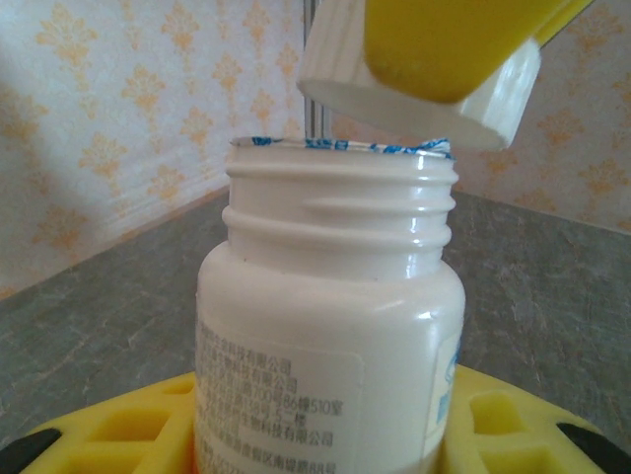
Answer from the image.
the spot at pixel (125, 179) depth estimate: 48 cm
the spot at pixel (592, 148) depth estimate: 54 cm
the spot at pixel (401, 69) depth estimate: 5 cm
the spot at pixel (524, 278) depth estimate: 41 cm
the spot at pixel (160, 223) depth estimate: 52 cm
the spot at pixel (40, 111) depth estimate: 38 cm
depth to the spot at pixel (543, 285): 40 cm
